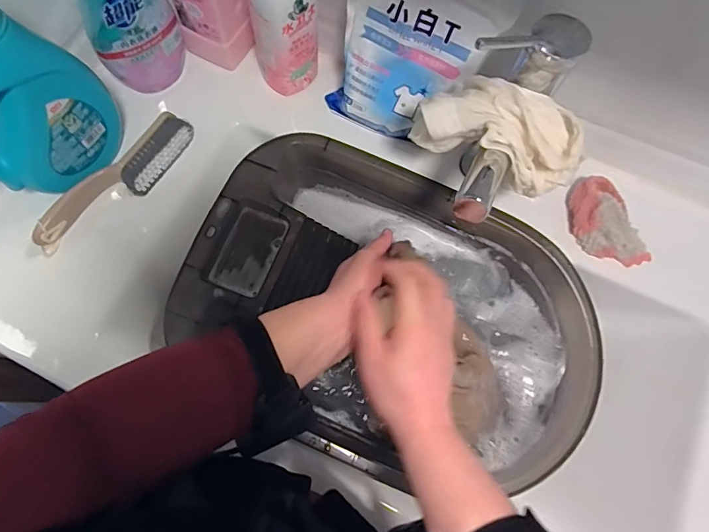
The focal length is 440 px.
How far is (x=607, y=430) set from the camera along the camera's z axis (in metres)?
0.53

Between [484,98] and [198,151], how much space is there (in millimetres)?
345

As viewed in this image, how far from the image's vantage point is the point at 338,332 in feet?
1.22

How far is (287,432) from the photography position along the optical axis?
374 mm

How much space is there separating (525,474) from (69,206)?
0.58 meters

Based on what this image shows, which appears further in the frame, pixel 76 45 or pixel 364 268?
pixel 76 45

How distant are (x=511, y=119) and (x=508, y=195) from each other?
0.18 m

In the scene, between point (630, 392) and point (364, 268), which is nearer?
point (364, 268)

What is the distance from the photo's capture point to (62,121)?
432 mm

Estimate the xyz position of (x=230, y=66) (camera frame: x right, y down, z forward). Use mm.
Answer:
(-165, -263, 572)

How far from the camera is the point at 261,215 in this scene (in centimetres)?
52.4

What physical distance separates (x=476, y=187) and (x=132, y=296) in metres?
0.39

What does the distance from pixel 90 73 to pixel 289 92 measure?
9.07 inches

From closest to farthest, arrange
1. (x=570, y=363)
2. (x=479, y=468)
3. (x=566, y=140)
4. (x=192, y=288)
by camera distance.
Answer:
(x=479, y=468), (x=566, y=140), (x=192, y=288), (x=570, y=363)

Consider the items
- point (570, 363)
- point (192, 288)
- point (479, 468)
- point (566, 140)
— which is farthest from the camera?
point (570, 363)

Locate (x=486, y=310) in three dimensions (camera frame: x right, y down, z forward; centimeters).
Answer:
(16.1, 5.5, 55.6)

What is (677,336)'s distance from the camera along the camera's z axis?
52.5 centimetres

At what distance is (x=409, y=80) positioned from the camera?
1.617 feet

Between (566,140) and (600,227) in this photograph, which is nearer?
(566,140)

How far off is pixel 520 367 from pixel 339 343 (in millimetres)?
264

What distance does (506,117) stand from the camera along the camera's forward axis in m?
0.38

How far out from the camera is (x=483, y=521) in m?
0.29

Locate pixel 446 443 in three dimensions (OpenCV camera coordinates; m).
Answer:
(0.066, 0.128, 0.323)
